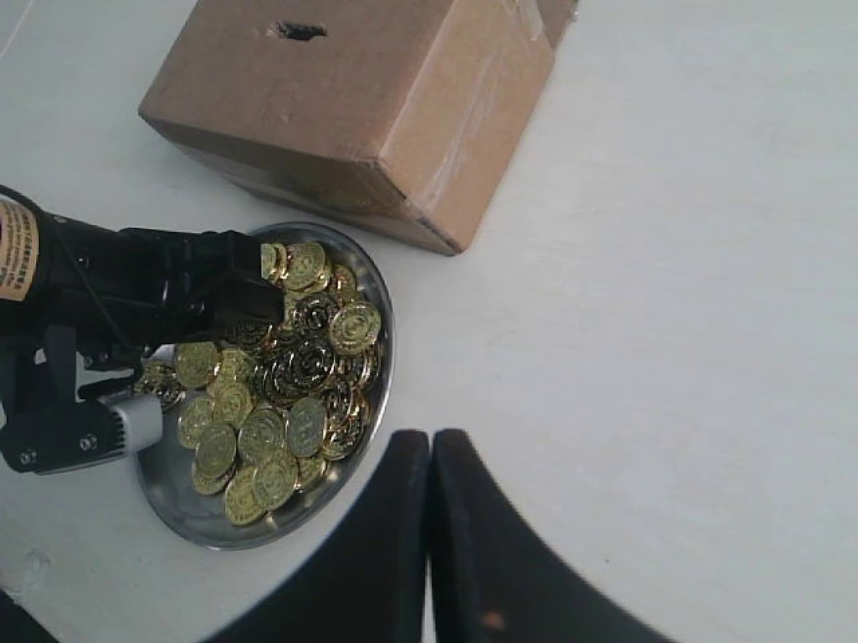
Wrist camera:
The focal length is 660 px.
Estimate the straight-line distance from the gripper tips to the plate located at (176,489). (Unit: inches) 13.5
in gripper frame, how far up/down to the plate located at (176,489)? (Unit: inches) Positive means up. -7.3
